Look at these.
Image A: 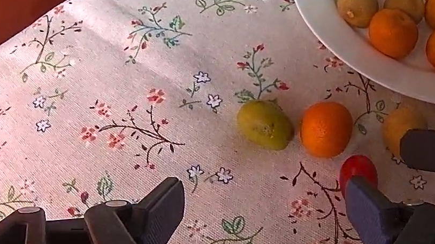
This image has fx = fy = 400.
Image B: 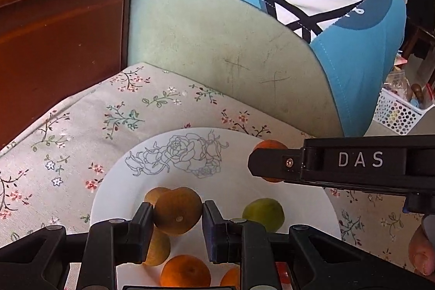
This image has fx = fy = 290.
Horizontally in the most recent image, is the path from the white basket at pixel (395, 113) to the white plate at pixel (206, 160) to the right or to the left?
left
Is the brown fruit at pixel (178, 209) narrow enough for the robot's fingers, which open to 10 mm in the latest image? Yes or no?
no
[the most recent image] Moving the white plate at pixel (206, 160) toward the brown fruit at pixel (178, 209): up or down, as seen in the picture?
down
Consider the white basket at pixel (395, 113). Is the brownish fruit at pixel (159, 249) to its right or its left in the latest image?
left
